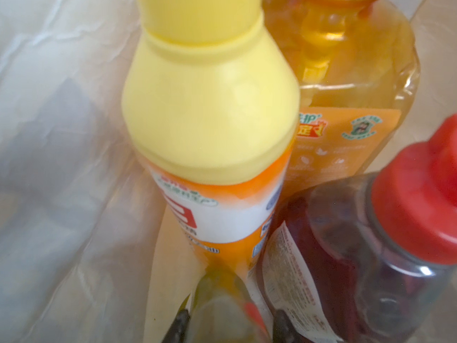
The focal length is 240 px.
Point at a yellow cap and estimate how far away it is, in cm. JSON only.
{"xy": [193, 12], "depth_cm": 4.4}
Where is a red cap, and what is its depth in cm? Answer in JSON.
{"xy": [453, 189], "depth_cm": 5.1}
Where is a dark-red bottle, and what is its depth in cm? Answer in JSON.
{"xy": [370, 241], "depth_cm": 7.4}
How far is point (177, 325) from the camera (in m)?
0.084
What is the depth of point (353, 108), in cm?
9.0
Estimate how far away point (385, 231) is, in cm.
6.5
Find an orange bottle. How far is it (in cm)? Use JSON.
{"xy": [342, 35], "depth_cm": 8.5}
